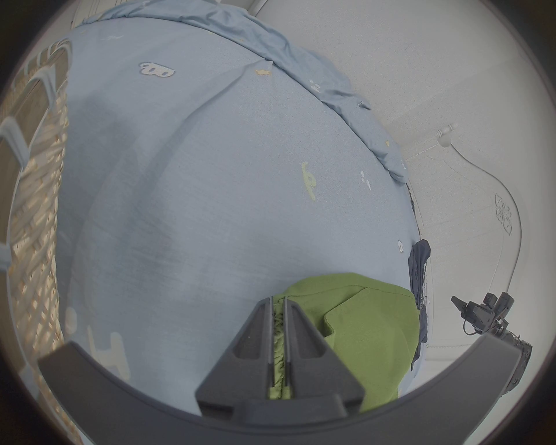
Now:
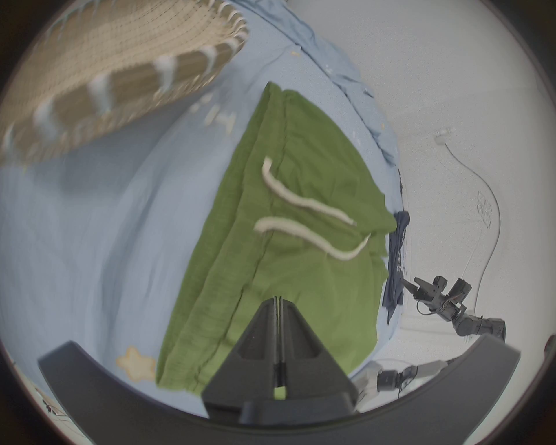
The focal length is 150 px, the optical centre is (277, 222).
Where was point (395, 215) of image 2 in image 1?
[414, 250]
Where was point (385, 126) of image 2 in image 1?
[389, 142]
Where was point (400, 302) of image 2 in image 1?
[424, 339]
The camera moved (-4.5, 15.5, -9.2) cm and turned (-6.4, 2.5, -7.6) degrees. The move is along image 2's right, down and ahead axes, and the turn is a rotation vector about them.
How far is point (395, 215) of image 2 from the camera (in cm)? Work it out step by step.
Same point in image 1: (414, 250)
Lens distortion: too large to triangulate
Estimated depth ≈ 58.2 cm
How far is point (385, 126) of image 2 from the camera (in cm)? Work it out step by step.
Same point in image 1: (389, 142)
Lens distortion: too large to triangulate
Estimated depth ≈ 55.8 cm
